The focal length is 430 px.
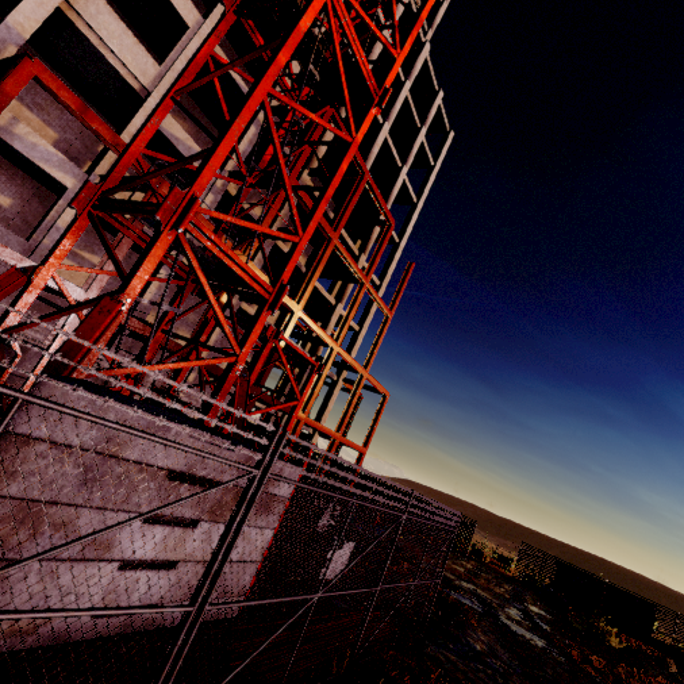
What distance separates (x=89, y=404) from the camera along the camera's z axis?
419 centimetres

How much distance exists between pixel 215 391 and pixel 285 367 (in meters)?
4.54

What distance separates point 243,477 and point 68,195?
15115mm

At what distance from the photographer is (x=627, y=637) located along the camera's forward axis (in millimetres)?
25486

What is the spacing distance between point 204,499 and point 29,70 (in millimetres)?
10651

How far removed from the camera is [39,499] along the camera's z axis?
4.04 meters

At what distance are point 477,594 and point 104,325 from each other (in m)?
19.4

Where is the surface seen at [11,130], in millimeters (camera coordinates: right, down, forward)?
(-9910, -6373, 13100)

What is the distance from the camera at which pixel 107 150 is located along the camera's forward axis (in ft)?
50.2

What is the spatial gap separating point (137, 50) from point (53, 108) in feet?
15.1

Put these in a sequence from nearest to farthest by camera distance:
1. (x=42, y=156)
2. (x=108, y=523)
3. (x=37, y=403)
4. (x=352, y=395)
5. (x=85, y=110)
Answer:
(x=37, y=403)
(x=108, y=523)
(x=85, y=110)
(x=42, y=156)
(x=352, y=395)

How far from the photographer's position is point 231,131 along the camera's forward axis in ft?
20.8

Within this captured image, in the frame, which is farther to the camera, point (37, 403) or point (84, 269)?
point (84, 269)

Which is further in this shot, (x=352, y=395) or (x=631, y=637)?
(x=631, y=637)

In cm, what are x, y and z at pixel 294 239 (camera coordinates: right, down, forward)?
(-89, -191, 800)

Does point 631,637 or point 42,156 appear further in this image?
point 631,637

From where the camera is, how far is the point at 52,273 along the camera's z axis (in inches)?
276

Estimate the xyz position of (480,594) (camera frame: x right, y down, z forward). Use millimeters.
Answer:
(6019, 10897, 19032)

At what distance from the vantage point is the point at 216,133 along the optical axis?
23124 mm

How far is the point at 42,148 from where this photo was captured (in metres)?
13.8

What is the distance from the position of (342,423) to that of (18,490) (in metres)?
21.9

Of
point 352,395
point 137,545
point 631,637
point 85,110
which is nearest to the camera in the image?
point 137,545

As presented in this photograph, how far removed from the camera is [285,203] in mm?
22742
